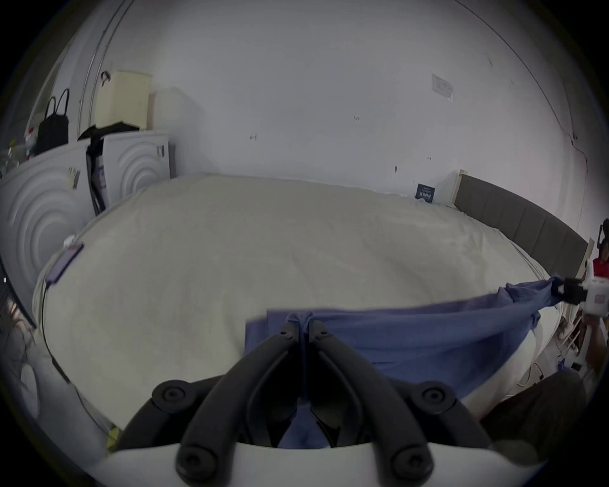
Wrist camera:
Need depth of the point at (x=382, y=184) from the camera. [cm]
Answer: Depth: 115.5 cm.
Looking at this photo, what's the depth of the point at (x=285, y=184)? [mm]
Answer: Close to 866 mm.
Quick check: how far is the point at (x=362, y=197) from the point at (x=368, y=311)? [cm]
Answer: I'd say 67.8 cm.
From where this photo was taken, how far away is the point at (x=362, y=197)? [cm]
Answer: Approximately 80.3 cm.
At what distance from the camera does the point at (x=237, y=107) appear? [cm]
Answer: The camera is 89.6 cm from the point at (x=237, y=107).
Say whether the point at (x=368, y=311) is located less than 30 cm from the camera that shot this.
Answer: Yes.
